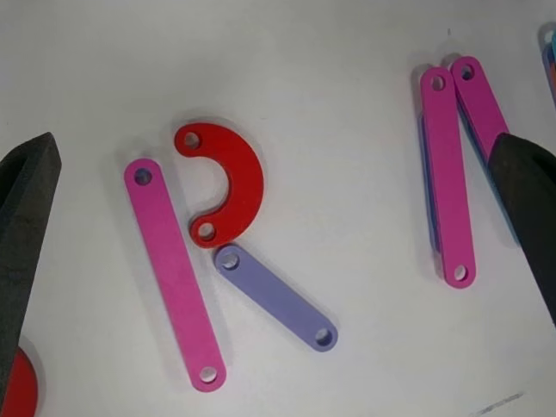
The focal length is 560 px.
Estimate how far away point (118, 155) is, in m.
0.299
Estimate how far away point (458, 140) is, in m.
0.324
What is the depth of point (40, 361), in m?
0.295
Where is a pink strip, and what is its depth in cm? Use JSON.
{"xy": [143, 177], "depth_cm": 29.7}
